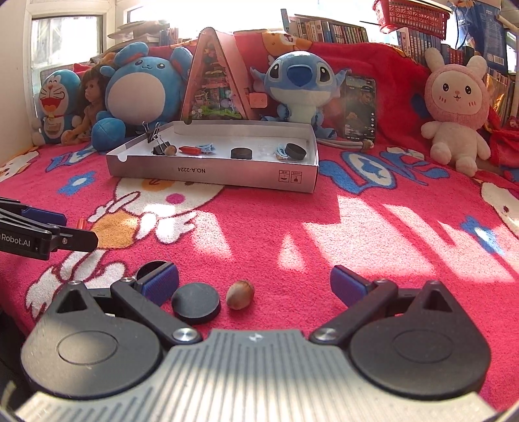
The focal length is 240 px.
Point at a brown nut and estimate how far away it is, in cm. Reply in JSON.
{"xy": [240, 293], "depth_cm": 14.8}
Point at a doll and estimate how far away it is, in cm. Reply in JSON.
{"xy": [90, 98], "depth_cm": 48.9}
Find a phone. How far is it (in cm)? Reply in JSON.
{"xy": [357, 90], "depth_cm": 47.3}
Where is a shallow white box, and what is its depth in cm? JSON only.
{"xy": [130, 160], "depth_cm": 30.0}
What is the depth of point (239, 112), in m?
0.485
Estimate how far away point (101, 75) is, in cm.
46.0
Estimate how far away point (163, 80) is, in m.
0.463
